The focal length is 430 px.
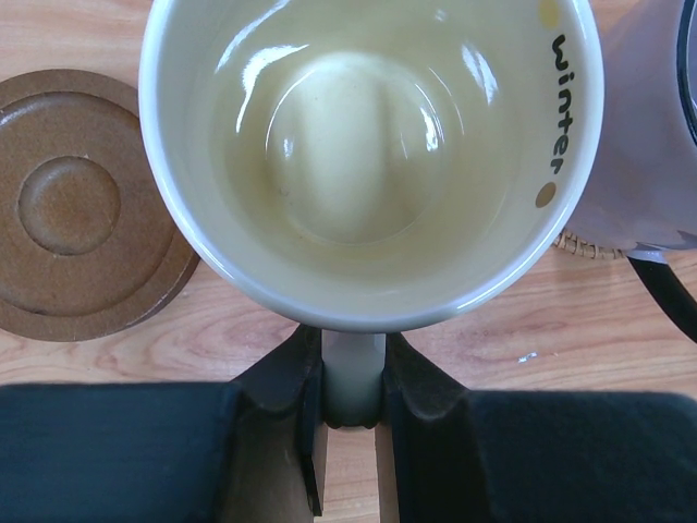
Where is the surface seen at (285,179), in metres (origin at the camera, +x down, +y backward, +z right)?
(-0.026, -0.129, -0.021)

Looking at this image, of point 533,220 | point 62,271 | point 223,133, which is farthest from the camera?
point 62,271

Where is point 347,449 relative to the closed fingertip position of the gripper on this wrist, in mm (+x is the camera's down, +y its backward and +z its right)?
(62, -36, -2)

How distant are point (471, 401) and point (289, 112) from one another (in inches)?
4.29

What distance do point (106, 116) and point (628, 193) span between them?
0.193 meters

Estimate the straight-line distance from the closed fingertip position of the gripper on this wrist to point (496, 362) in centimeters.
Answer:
7.9

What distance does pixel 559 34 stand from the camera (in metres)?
0.089

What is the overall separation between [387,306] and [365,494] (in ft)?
0.445

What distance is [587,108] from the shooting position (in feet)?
0.285

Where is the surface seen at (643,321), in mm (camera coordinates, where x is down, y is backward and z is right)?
(26, -193, 132)

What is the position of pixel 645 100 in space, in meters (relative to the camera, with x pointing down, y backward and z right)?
(-0.042, -0.108, 0.075)

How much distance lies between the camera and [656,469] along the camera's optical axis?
0.030m

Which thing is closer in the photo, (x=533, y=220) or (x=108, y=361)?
(x=533, y=220)

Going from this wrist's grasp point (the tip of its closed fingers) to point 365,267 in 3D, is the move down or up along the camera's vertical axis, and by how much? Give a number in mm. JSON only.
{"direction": "up", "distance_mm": 18}

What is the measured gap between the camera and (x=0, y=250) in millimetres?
170

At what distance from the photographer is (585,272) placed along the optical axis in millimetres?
192

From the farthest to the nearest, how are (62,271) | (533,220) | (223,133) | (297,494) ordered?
(62,271)
(223,133)
(533,220)
(297,494)

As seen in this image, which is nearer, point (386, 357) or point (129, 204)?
point (386, 357)

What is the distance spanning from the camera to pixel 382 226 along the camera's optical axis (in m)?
0.130

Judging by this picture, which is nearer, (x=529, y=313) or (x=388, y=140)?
(x=388, y=140)

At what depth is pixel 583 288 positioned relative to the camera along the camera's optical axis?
192 mm

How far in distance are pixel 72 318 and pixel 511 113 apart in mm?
176

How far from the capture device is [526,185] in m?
0.098

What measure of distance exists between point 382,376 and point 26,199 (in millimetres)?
167

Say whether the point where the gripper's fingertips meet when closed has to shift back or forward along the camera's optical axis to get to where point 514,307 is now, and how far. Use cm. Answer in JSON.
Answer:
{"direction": "forward", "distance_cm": 4.0}

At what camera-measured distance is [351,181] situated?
0.129 metres

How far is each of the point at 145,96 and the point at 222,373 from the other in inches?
5.11
